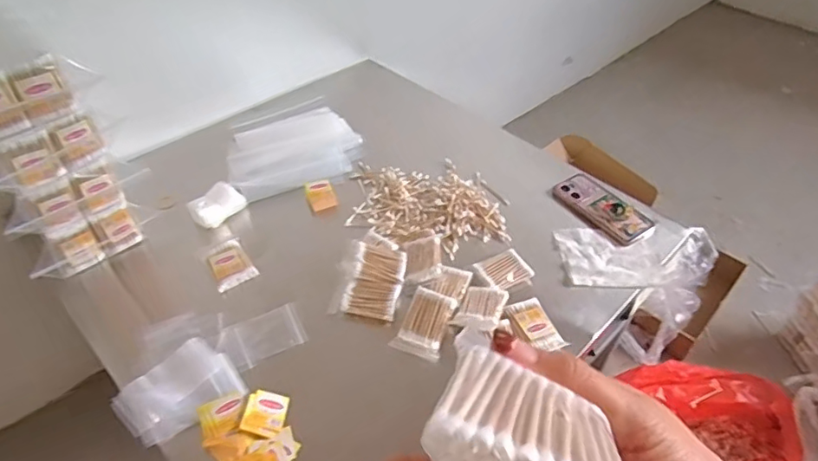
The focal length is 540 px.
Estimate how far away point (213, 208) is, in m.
0.850
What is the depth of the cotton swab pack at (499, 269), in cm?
80.5
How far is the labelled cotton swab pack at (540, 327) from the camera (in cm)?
73.6
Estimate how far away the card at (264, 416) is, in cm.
64.1
